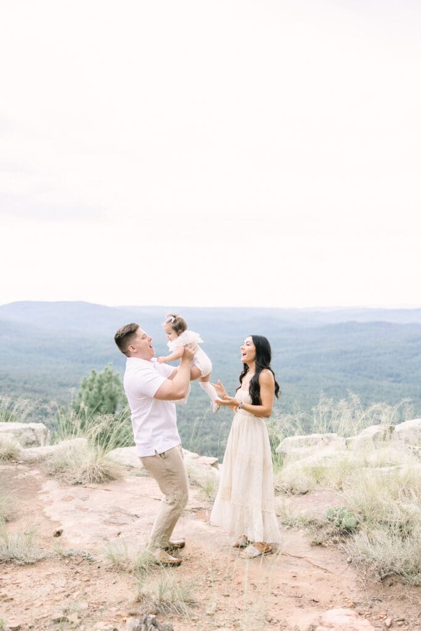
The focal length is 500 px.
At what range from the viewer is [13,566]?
13.1 ft

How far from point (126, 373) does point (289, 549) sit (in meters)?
2.32

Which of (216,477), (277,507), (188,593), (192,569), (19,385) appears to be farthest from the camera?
(19,385)

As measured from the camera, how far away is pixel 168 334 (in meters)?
3.83

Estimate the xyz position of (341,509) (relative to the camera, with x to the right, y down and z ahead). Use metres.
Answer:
(1.28, 1.89, 4.85)

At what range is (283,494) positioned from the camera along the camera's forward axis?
590cm

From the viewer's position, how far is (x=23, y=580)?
3779 millimetres

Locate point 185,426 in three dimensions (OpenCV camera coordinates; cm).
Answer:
(-303, 1326, 5966)

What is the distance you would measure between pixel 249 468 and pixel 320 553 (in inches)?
40.8

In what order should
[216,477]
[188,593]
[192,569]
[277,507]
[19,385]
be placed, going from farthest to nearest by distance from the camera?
[19,385]
[216,477]
[277,507]
[192,569]
[188,593]

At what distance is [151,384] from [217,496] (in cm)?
160

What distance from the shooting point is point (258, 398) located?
429cm

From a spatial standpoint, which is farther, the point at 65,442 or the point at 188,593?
the point at 65,442

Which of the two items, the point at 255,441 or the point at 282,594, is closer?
the point at 282,594

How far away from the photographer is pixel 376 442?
794 centimetres

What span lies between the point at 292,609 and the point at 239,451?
1.29m

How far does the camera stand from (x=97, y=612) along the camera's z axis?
324cm

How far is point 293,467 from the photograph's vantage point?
6359 millimetres

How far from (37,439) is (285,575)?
19.6 feet

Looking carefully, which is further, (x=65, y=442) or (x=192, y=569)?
(x=65, y=442)

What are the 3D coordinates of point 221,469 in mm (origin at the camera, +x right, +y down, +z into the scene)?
(103, 1434, 4641)

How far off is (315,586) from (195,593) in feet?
3.26

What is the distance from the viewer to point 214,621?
3.19 m
